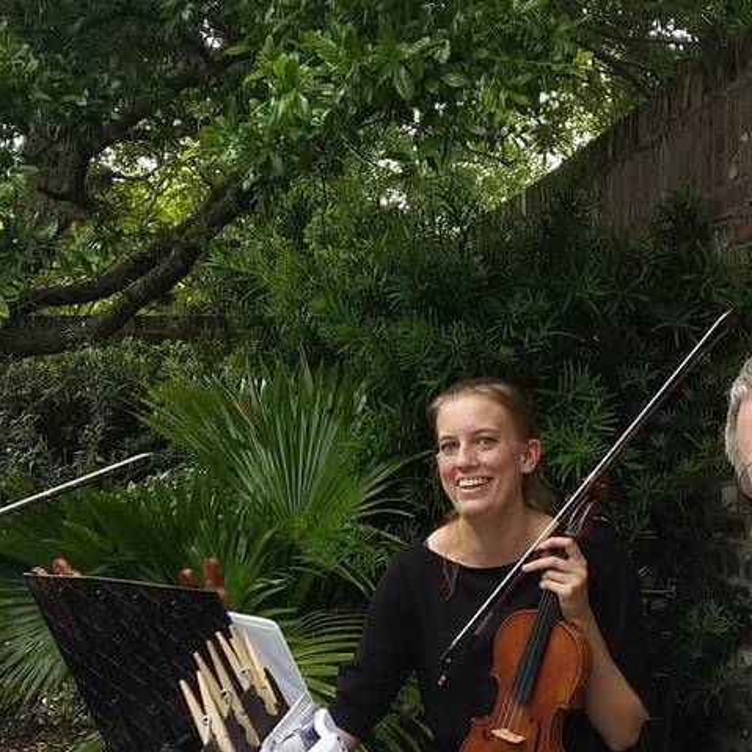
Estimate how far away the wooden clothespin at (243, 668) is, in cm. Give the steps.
Edges: (231, 633), (276, 715)
Physical size ≈ 11.3 cm
Size in the image = √((276 - 231)² + (715 - 633)²) = 94 px
Focal length ≈ 1150 px
Depth = focal length × physical size / size in the image = 1150 × 11.3 / 94 = 138.2 cm
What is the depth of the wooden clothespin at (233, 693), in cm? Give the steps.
Edges: (218, 633), (260, 743)
Physical size ≈ 13.5 cm
Size in the image = √((260 - 218)² + (743 - 633)²) = 118 px
Depth = focal length × physical size / size in the image = 1150 × 13.5 / 118 = 131.6 cm
